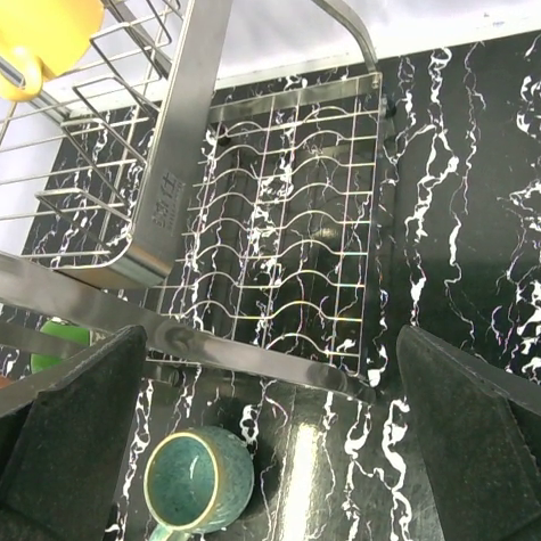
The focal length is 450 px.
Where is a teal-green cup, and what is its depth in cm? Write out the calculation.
Pixel: (198, 477)
Endpoints: (144, 489), (253, 482)
Size in pixels = √((253 - 144)² + (489 - 482)²) = 109 px
Real size ≈ 11.4 cm
Distance from the camera = focal length · real size / size in pixels = 450 · 11.4 / 109 = 47.1 cm
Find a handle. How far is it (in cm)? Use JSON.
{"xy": [29, 65], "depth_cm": 29.7}
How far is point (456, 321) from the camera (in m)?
0.47
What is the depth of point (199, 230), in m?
0.66
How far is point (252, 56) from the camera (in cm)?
71.7
